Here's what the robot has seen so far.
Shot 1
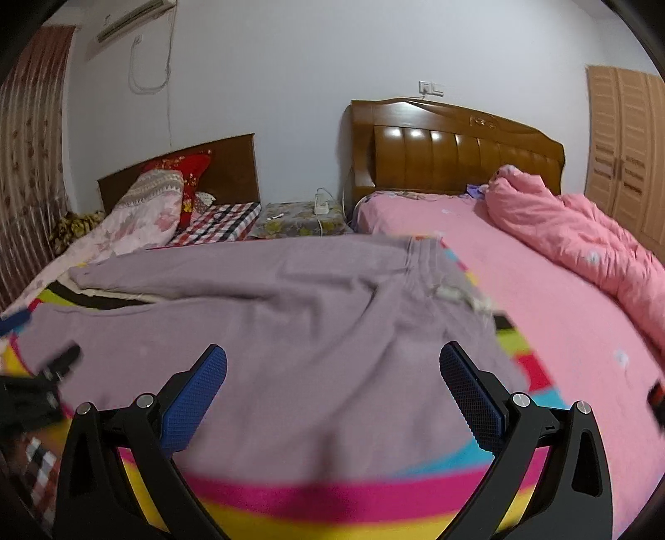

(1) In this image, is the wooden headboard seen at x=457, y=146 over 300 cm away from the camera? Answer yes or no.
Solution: no
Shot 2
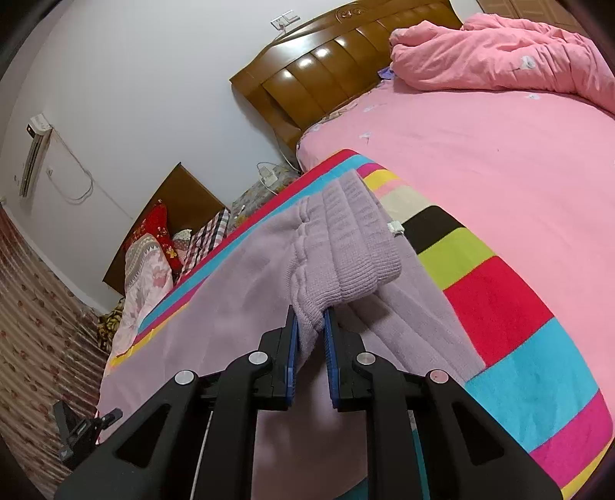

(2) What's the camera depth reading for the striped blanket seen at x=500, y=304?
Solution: 11.1 cm
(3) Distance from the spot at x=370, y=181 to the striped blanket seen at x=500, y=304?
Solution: 23.9 cm
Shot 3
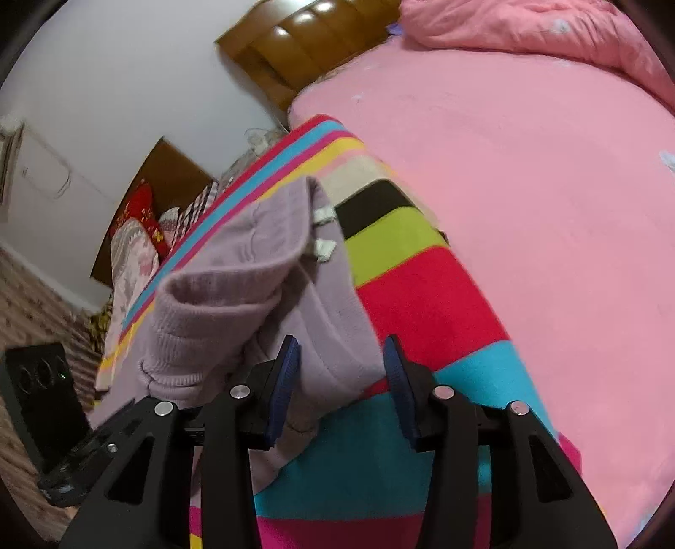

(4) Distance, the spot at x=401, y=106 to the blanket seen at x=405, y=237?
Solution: 42.9 cm
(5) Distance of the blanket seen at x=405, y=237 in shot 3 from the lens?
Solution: 15.0 cm
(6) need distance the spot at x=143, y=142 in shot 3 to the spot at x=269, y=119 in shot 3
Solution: 82.2 cm
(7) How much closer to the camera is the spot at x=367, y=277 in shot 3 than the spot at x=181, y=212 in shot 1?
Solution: 106.1 cm
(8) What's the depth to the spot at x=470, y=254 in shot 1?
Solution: 72.2 cm
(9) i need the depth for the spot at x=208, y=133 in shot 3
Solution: 123.0 cm
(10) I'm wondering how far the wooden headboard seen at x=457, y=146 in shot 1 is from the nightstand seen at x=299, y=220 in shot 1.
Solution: 109.4 cm
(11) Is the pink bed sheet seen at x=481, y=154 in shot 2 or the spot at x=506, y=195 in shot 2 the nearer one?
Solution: the spot at x=506, y=195 in shot 2
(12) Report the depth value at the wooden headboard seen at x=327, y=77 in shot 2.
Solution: 108.1 cm
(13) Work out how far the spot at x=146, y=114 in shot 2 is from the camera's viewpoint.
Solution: 111.1 cm
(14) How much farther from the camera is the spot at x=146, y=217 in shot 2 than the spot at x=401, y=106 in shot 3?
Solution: 104.6 cm
